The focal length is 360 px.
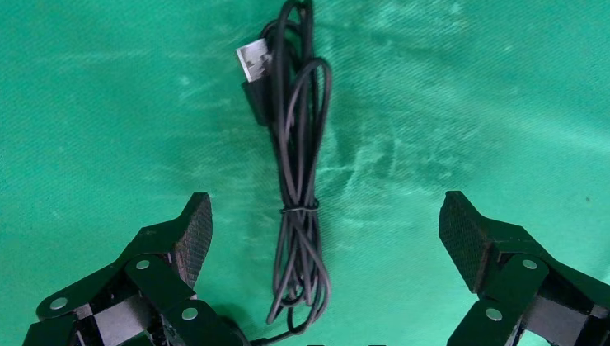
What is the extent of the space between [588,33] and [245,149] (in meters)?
0.157

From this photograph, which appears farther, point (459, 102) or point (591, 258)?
point (591, 258)

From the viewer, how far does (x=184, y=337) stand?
0.074m

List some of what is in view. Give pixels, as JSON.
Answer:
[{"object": "thin bundled cable", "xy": [295, 190]}]

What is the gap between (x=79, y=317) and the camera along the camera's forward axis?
84 mm

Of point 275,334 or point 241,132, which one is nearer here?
point 241,132

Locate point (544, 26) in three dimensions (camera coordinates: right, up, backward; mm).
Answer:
(101, 62, -153)

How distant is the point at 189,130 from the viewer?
0.153 metres

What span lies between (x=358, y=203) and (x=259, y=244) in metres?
0.053

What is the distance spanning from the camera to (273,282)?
0.597 ft

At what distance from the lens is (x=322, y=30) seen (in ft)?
0.471

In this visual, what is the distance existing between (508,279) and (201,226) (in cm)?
10.0

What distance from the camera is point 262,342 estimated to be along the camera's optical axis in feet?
0.648

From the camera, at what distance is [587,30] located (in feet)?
0.509

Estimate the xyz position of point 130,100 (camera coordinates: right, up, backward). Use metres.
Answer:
(-0.071, 0.029, -0.146)

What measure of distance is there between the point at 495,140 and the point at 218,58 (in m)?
0.131

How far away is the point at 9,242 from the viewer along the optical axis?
163 mm

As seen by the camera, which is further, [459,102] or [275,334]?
[275,334]
